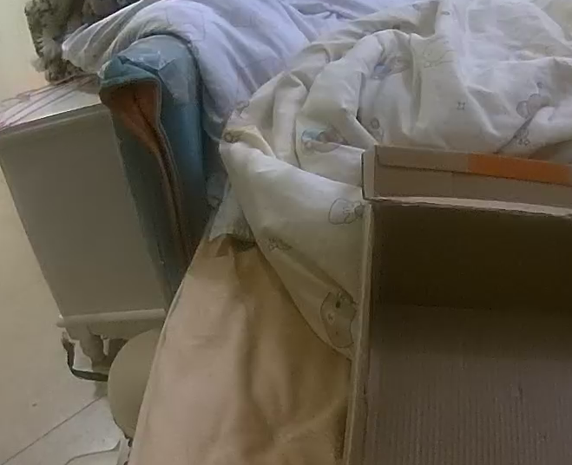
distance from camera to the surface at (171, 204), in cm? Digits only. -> 59.4
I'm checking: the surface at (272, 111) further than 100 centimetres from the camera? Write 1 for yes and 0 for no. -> 0
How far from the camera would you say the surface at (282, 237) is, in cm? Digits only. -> 43.6
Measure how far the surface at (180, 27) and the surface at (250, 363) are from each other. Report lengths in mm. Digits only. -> 412
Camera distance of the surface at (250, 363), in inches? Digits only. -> 16.5
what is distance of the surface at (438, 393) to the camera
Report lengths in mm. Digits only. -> 336
